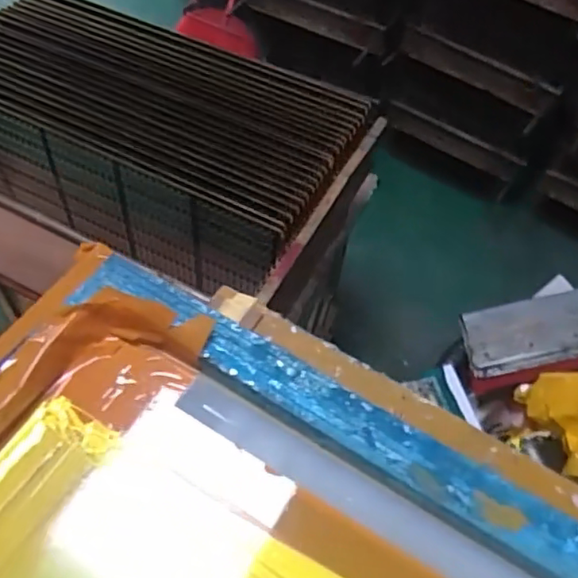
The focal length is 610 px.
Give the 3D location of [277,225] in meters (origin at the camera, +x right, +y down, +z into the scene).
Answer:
(-0.014, -0.078, 0.739)

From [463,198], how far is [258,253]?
1161mm

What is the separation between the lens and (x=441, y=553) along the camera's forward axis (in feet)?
1.570

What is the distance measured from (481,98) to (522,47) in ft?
0.595

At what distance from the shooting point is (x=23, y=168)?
35.81 inches

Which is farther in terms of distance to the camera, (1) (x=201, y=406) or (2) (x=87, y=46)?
(2) (x=87, y=46)

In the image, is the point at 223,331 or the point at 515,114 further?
the point at 515,114

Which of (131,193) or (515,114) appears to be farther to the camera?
(515,114)

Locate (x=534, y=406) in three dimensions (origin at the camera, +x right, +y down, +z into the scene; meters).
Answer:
(0.349, 0.166, 0.875)

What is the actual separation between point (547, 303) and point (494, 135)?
0.812m

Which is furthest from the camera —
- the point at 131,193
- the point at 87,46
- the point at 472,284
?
the point at 472,284

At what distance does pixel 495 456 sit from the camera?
513 mm

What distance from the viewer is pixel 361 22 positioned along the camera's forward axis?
1522 mm

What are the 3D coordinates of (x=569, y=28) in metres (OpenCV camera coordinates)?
(0.607, -0.564, 1.283)

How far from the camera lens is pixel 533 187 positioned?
164.6 cm

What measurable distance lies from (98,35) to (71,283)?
0.563m

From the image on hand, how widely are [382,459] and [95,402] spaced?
0.241 meters

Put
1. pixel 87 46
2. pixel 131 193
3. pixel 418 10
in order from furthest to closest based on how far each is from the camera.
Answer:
pixel 418 10 → pixel 87 46 → pixel 131 193

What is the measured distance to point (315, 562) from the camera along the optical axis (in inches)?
18.00

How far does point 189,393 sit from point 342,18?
4.294ft

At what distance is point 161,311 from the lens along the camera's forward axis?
519 mm

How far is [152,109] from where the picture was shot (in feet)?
2.809

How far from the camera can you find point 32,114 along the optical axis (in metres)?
0.825
